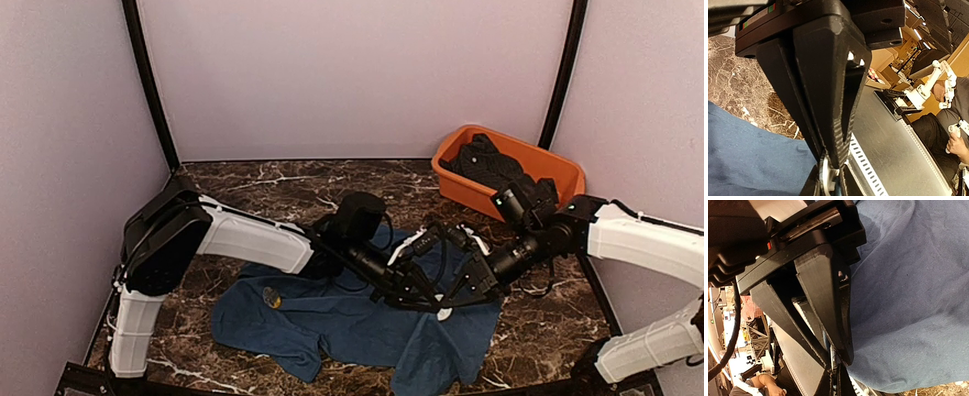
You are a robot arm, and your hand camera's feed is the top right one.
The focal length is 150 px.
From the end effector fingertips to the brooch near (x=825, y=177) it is 21 mm.
